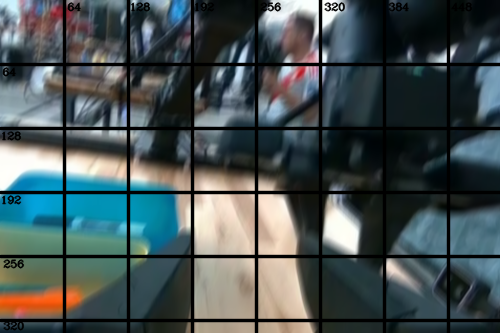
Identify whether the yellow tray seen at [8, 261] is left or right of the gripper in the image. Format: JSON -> {"value": "left"}
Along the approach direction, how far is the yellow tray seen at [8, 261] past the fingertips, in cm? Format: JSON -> {"value_cm": 16.9}
